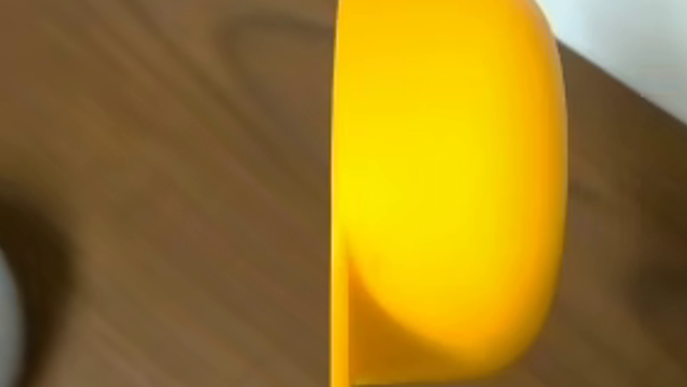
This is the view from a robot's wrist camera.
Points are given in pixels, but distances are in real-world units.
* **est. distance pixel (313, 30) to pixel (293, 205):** 10.2 centimeters
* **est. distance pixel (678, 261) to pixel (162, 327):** 24.8 centimeters
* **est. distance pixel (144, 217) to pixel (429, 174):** 30.2 centimeters
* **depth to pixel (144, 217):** 37.4 centimeters
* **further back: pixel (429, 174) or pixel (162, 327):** pixel (162, 327)
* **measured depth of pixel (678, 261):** 38.6 centimeters
